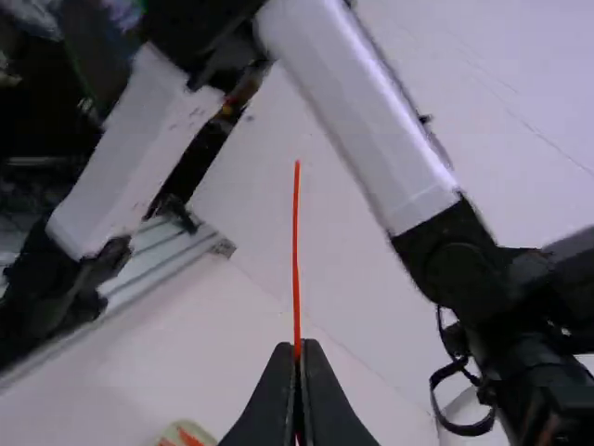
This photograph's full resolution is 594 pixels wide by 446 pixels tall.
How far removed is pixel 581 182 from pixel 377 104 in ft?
2.16

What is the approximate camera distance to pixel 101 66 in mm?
290

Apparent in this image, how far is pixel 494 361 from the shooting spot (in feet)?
0.72

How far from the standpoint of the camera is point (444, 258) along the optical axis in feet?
0.73

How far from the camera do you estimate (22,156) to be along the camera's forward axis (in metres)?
1.61

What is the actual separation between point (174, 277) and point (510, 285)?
1.954ft

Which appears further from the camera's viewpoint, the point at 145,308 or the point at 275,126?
the point at 275,126

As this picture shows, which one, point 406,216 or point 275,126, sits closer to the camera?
point 406,216

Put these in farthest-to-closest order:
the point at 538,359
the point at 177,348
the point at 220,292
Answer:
the point at 220,292 > the point at 177,348 > the point at 538,359

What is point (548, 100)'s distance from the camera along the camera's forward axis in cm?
65.8

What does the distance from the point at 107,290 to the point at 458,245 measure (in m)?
0.48

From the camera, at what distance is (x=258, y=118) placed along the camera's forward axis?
780mm

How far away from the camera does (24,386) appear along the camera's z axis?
15.40 inches

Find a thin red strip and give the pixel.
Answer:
[295, 251]

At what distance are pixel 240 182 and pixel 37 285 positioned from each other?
20.51 inches

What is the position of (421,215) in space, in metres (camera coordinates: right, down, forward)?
(0.077, -0.008, 0.226)

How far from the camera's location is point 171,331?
580mm

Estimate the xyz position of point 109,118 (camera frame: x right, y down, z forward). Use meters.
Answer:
(-0.152, -0.088, 0.292)
